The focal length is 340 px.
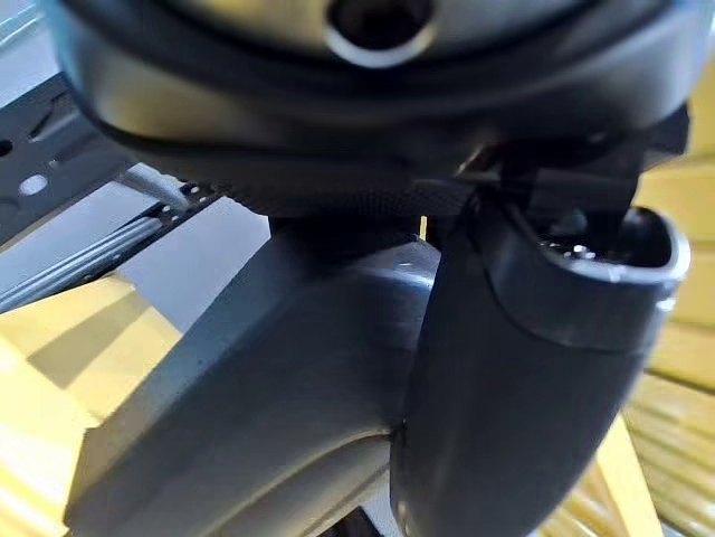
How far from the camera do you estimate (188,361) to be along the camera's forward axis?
10.2 centimetres

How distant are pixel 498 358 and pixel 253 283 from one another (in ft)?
0.230

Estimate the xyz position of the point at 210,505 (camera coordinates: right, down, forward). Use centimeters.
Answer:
(-5.1, 7.0, 10.5)

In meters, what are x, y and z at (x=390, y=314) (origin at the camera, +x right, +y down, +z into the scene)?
(0.004, 0.009, 0.090)

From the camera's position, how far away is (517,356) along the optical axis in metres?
0.068

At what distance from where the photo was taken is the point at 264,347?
0.303 feet

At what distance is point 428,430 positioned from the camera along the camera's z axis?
84 millimetres

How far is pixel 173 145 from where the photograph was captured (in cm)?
6.1

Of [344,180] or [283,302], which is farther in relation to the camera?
[283,302]

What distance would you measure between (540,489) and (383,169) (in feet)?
0.269

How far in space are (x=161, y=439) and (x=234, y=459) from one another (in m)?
0.022

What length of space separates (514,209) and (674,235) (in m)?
0.033

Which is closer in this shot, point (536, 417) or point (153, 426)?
point (536, 417)

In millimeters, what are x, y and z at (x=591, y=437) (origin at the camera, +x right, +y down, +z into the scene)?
(48, 35, 75)

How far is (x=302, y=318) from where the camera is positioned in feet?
0.295

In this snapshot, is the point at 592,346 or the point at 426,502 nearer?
the point at 592,346

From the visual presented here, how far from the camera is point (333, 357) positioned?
0.094 metres

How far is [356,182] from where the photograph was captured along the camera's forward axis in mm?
68

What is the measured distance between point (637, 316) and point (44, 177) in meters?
0.302

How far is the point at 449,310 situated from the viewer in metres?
0.075

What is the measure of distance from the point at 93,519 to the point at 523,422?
13.7 centimetres
